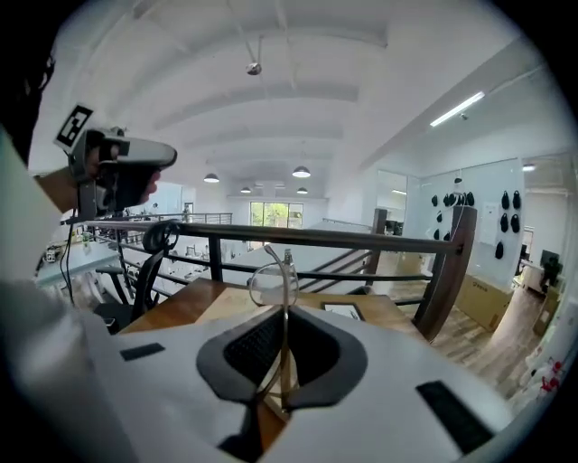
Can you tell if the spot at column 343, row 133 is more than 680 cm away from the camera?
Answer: No.
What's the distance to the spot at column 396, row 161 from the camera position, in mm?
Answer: 2458 mm.
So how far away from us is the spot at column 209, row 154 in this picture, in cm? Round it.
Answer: 437 cm.
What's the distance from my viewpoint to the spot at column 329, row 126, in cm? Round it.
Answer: 301 cm.
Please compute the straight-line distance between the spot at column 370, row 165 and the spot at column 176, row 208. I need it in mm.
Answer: 7262 mm.
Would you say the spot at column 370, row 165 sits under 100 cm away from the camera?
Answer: No.
